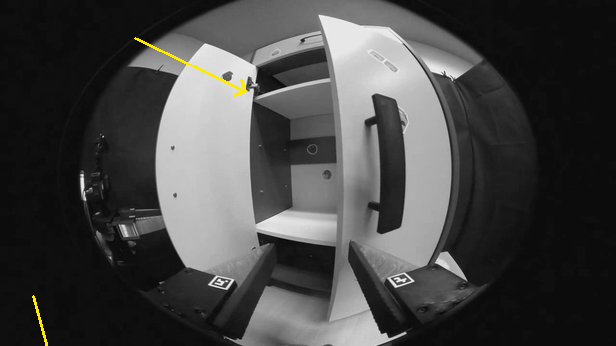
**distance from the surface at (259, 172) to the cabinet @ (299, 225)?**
Close to 0.216m.

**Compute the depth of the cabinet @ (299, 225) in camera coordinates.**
Around 0.432m.

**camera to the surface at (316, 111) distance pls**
0.519m.

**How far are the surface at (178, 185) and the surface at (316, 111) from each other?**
About 0.501m.

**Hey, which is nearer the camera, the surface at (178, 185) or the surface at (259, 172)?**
The surface at (178, 185), I think.

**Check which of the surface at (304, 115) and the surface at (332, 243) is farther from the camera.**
I'd go with the surface at (304, 115).

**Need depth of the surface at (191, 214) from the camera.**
Around 0.225m.

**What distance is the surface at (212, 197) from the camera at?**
Roughly 0.277m.

